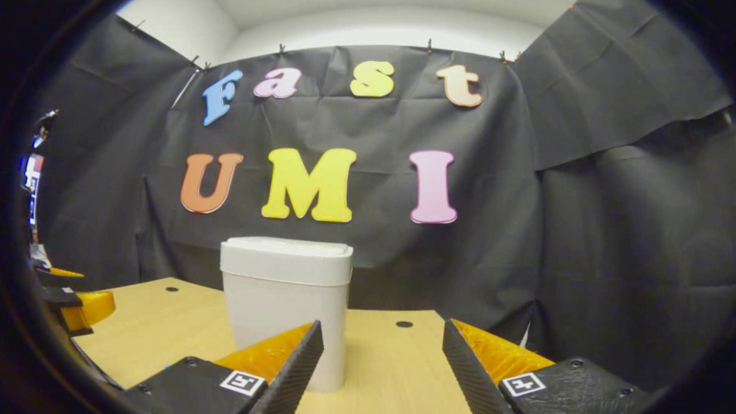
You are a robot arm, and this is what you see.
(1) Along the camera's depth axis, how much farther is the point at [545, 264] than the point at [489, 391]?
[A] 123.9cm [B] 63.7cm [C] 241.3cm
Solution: B
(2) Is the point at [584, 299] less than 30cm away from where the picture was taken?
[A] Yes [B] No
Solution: B
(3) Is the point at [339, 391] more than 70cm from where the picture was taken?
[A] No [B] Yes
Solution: A
